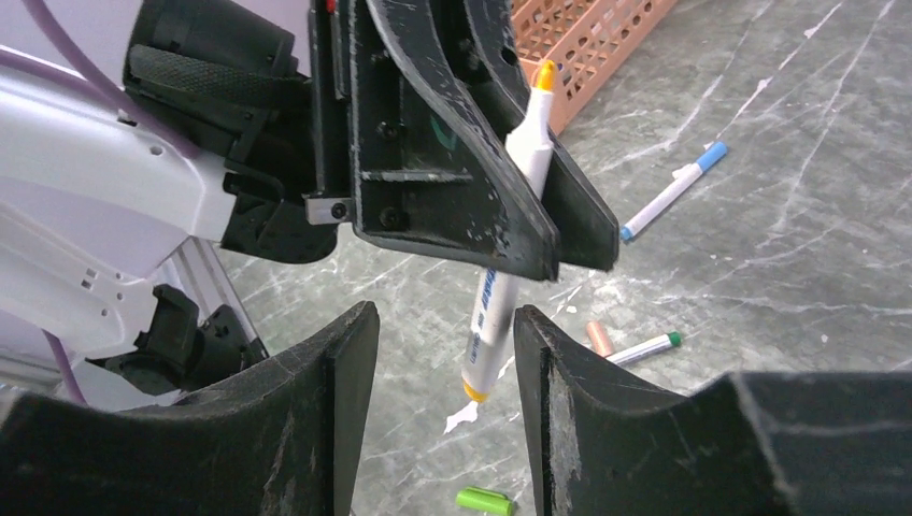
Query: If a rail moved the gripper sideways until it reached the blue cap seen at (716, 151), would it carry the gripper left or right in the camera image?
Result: right
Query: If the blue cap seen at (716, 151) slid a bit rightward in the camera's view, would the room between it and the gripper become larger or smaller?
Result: larger
